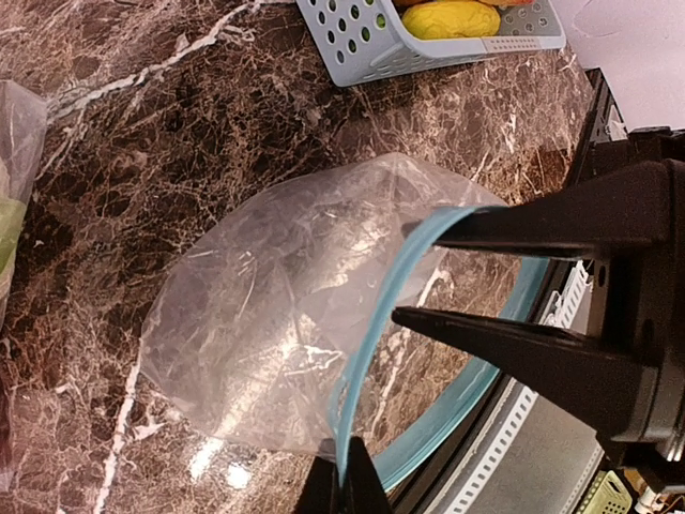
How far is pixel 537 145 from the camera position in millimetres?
337

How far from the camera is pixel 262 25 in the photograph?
20.2 centimetres

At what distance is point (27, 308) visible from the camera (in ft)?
0.490

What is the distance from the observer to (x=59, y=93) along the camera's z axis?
0.151 m

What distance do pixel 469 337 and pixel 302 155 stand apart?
0.529 feet

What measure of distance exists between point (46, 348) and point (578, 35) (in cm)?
74.5

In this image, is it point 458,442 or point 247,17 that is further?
point 458,442

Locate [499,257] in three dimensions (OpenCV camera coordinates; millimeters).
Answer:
(149, -1, 308)

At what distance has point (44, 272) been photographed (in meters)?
0.154

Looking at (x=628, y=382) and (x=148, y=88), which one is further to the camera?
(x=148, y=88)

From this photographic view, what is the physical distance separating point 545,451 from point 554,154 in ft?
1.222

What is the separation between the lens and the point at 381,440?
256mm

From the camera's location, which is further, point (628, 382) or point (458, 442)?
point (458, 442)

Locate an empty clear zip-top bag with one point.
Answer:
[279,311]

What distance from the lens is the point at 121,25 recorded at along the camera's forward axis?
0.162m

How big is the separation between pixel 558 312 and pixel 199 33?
0.428 meters

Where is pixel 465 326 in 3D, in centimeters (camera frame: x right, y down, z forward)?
(3.7, 1.9, 9.6)

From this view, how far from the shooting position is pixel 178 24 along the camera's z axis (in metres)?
0.178
